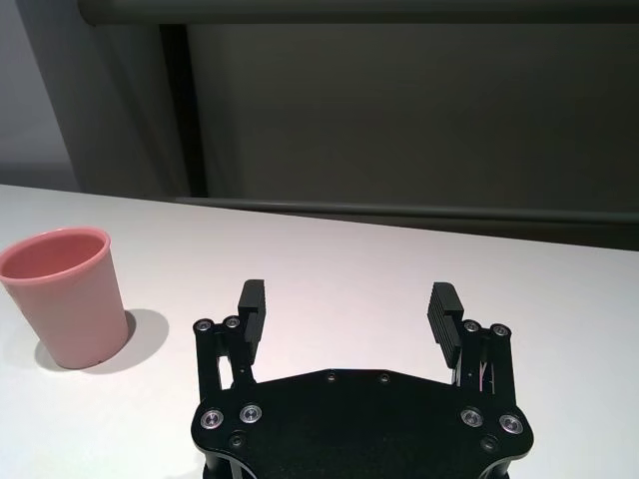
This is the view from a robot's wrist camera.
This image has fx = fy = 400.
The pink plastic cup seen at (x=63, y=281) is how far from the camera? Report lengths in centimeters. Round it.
24 cm
